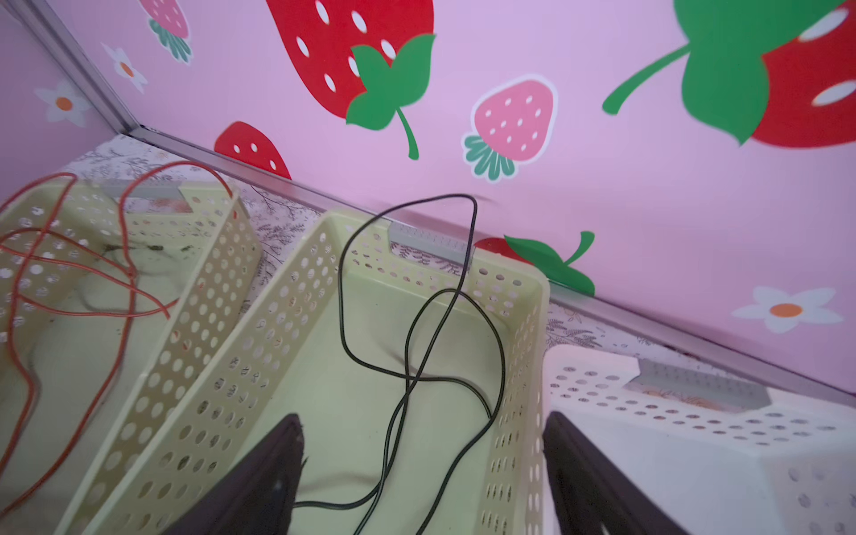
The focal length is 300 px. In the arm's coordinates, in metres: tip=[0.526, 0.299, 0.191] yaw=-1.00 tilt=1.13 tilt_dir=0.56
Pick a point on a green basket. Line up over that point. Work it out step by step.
Green basket: pixel (277, 314)
Spot straight below the gripper: (416, 479)
Error right in the picture: about -0.114 m
Error up in the picture: about 0.102 m
Picture right, in the arm's axes = (cos(yaw), sin(yaw)) = (cos(-1.00), sin(-1.00)) = (0.540, -0.841)
Picture up, in the arm's axes = (-sin(yaw), cos(yaw)) = (0.841, 0.540)
Move = error right * picture right + error up * picture up = -0.114 * (0.540, -0.841) + 0.102 * (0.841, 0.540) = (0.024, 0.151) m
Target = tip + move = (0.526, 0.299) + (0.024, 0.151) = (0.550, 0.450) m
Length of the move = sqrt(0.024^2 + 0.151^2) = 0.153 m
Lined up before the move (within 0.02 m)? 0.153 >= 0.02, so no
